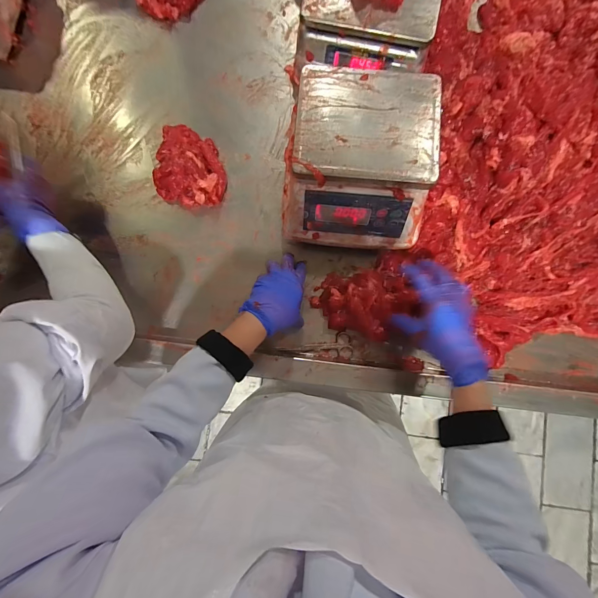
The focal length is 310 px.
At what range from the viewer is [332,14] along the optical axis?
1.672 ft

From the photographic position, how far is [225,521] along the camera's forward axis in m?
0.176

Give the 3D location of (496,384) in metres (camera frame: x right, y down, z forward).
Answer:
(0.318, 0.137, 0.502)

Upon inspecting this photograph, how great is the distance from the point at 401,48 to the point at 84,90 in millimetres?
609

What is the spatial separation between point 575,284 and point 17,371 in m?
0.766

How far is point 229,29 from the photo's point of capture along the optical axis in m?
0.632

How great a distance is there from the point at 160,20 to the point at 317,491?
2.830ft

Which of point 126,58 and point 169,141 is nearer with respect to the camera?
point 169,141

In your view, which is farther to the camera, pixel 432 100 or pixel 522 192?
pixel 522 192

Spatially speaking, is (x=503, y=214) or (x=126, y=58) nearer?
(x=503, y=214)

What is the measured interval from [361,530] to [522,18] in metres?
0.873

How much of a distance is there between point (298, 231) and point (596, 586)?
5.941 feet

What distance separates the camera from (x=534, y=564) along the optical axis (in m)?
0.276

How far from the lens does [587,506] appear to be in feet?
4.040

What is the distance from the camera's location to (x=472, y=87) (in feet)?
1.715

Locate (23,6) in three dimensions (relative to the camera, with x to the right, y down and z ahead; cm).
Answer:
(-54.7, -58.2, 62.0)

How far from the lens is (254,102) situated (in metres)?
0.615

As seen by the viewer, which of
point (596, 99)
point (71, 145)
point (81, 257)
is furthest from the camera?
point (71, 145)

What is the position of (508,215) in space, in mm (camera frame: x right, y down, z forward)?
(355, -142, 529)

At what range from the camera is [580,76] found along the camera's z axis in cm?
48.4

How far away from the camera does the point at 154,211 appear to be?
23.27 inches

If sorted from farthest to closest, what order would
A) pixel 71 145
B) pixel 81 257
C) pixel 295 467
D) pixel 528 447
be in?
pixel 528 447, pixel 71 145, pixel 81 257, pixel 295 467

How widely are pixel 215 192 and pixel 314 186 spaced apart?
0.203 meters
